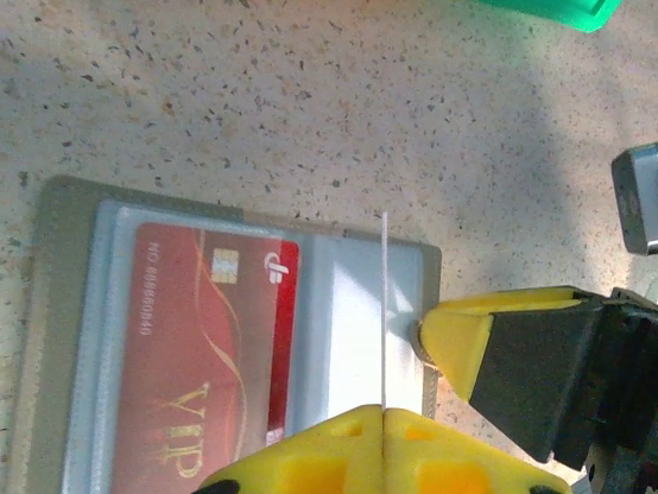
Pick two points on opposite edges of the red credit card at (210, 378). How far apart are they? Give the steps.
Physical size ≈ 5.3 cm
Edge pixels: (124, 369), (286, 386)
Apparent size = √((286 − 124)² + (386 − 369)²) = 163 px
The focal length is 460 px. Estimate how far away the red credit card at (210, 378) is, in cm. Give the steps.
Distance = focal length × physical size ÷ apparent size = 460 × 5.3 ÷ 163 = 15.0 cm
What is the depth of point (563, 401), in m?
0.161
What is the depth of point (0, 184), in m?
0.124
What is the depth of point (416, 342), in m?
0.208
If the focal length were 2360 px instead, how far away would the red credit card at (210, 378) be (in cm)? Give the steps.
Distance = focal length × physical size ÷ apparent size = 2360 × 5.3 ÷ 163 = 76.7 cm
